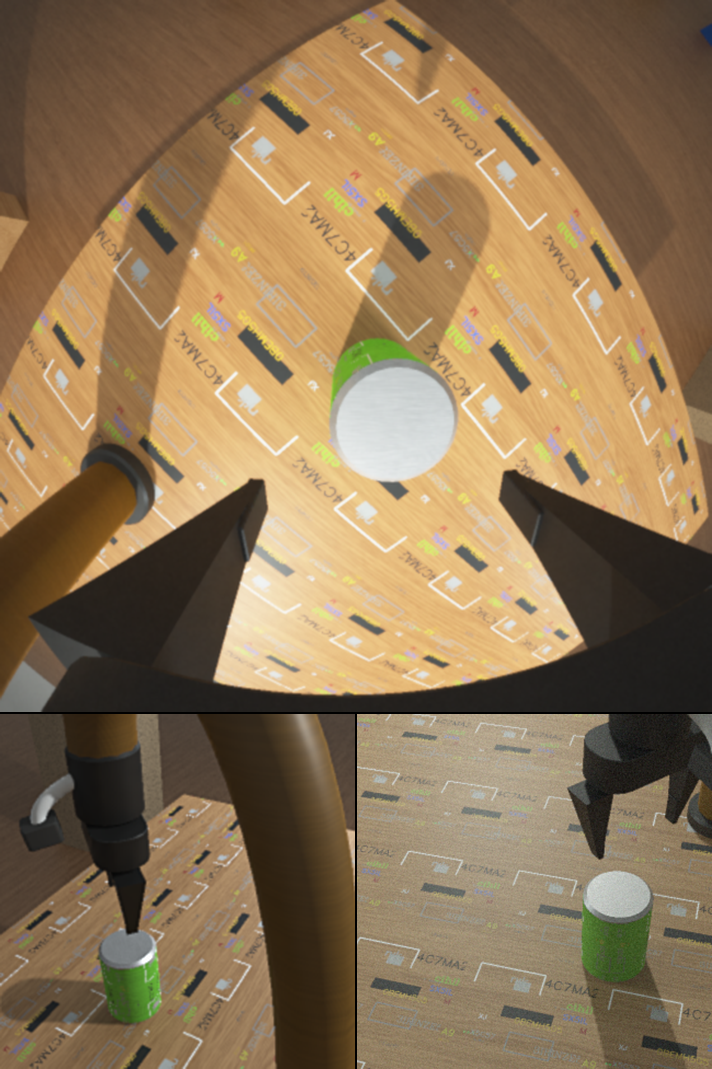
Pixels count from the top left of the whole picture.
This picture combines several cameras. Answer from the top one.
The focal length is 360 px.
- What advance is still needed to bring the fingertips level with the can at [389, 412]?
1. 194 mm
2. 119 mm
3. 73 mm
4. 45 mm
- 3
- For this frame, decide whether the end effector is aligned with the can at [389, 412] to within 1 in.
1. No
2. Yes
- 2
